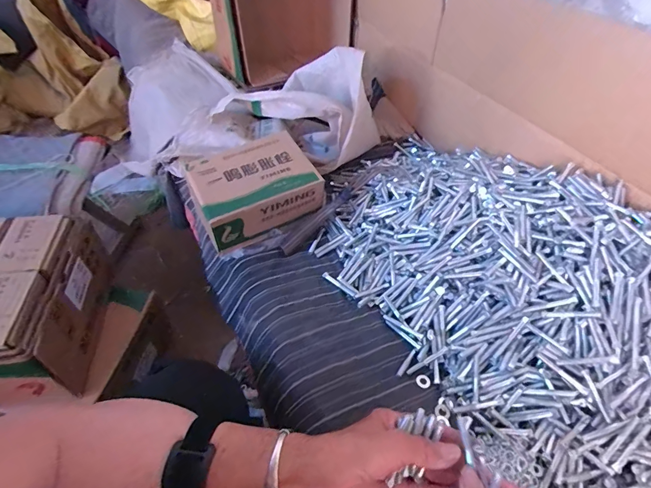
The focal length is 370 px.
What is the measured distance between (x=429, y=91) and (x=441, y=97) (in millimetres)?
35

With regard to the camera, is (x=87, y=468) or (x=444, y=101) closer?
(x=87, y=468)

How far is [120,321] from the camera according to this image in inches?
28.64

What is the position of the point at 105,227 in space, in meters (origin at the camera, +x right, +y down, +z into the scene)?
(-0.621, -0.048, 1.053)

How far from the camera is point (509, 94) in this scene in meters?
0.610

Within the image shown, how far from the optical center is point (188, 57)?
0.863 m

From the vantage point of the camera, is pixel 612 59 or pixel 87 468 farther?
pixel 612 59

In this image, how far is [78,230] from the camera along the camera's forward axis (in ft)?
2.278

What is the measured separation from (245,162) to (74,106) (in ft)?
3.696

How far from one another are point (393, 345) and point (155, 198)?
1.030m

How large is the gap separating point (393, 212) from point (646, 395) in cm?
36.0

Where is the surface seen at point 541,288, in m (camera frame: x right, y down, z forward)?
(0.264, 0.055, 0.456)

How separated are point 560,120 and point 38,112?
170.8cm

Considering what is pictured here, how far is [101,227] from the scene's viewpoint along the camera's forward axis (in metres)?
1.052

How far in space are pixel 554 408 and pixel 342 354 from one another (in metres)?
0.236

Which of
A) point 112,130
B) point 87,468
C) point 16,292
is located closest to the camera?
point 87,468

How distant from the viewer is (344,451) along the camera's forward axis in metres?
0.304

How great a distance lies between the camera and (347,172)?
0.708 metres

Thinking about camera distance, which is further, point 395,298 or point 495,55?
point 495,55

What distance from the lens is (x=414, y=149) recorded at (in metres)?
0.757

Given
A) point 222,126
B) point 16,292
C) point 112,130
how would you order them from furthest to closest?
point 112,130 → point 222,126 → point 16,292

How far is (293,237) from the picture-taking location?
56.5cm

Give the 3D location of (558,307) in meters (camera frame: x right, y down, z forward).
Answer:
(0.277, 0.075, 0.443)
